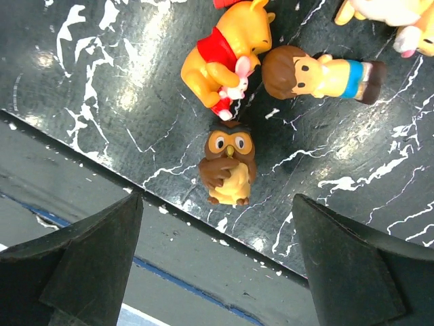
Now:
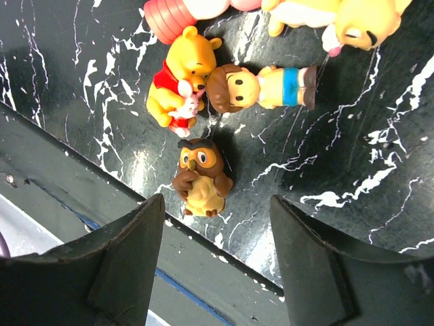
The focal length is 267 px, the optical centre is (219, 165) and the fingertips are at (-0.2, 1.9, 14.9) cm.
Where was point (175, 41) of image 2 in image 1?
[233, 7]
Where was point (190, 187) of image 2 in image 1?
[228, 175]
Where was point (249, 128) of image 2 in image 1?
[283, 114]
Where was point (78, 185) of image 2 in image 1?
[28, 167]
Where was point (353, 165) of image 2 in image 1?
[373, 154]
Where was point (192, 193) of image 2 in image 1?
[229, 181]
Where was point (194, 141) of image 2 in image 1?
[231, 125]
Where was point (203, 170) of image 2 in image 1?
[240, 156]
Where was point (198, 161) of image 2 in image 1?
[236, 147]
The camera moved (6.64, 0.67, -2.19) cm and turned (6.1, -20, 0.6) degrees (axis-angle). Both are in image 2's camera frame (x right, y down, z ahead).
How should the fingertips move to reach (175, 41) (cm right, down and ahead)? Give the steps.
In image 1: (233, 7)
Lens distortion: small
With the camera's turn undone = (233, 7) rotated by (-6.1, 20, -0.6) degrees = (327, 32)
Disparity in x = 327 − 175 = 152 px
Pixels from centre = 327 − 219 = 108 px
Depth = (focal length × move right − pixels from centre × move ahead) / disparity = (267 × 6.64 − 108 × (-2.19)) / 152 = (1772.88 − (-236.52)) / 152 = 2009.4 / 152 = 13.2 cm
Right of the camera = (x − centre x) × depth / focal length = (175 − 219) × 13.2 / 267 = -2.2 cm
Down from the camera = (y − centre y) × depth / focal length = (41 − 165) × 13.2 / 267 = -6.1 cm
From the fingertips = (right, down, depth) − fingertips = (-2.2, -6.1, 13.2) − (-0.2, 1.9, 14.9) = (-2.0, -8.0, -1.7) cm
Between the fingers? no
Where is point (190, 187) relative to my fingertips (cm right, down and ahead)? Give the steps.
In image 1: (228, 175)
Lens distortion: small
With the camera's turn undone = (228, 175) rotated by (-6.1, 20, -0.6) degrees = (327, 205)
Disparity in x = 327 − 190 = 137 px
Pixels from centre = 327 − 219 = 108 px
Depth = (focal length × move right − pixels from centre × move ahead) / disparity = (267 × 6.64 − 108 × (-2.19)) / 137 = (1772.88 − (-236.52)) / 137 = 2009.4 / 137 = 14.7 cm
Right of the camera = (x − centre x) × depth / focal length = (190 − 219) × 14.7 / 267 = -1.6 cm
Down from the camera = (y − centre y) × depth / focal length = (187 − 165) × 14.7 / 267 = 1.2 cm
From the fingertips = (right, down, depth) − fingertips = (-1.6, 1.2, 14.7) − (-0.2, 1.9, 14.9) = (-1.4, -0.7, -0.2) cm
Between the fingers? yes
